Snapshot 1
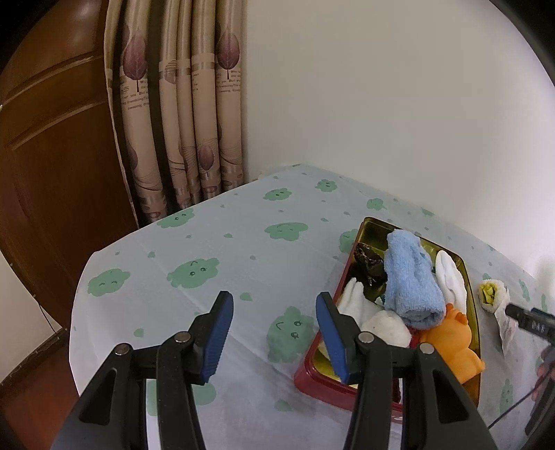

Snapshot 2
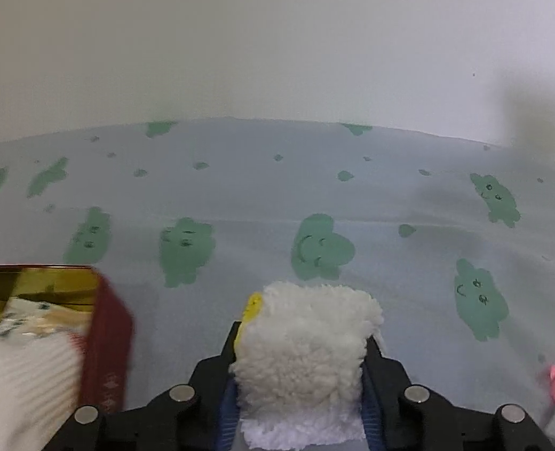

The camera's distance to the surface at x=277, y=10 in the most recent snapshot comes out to 25 cm.
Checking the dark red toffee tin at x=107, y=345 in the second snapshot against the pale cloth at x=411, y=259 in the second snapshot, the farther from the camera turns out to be the pale cloth.
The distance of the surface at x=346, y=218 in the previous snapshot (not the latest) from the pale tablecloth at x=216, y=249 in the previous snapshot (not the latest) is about 24 cm.
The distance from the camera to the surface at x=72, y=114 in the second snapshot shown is 35 cm.
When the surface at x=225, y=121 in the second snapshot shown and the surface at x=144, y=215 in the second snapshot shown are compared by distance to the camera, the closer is the surface at x=144, y=215 in the second snapshot shown.
